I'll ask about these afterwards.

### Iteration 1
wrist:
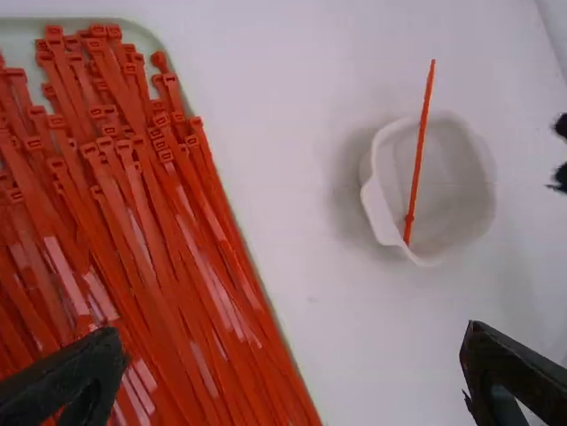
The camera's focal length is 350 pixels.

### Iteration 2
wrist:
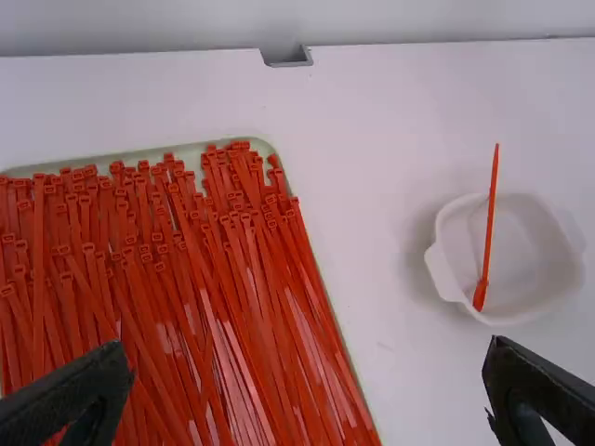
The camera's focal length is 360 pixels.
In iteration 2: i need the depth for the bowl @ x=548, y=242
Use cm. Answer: 45.0
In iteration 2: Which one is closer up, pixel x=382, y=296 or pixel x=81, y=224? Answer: pixel x=81, y=224
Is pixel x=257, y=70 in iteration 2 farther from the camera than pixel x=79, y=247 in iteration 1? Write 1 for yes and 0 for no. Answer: 1
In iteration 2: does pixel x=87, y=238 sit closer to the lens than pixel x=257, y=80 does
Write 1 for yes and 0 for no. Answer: 1
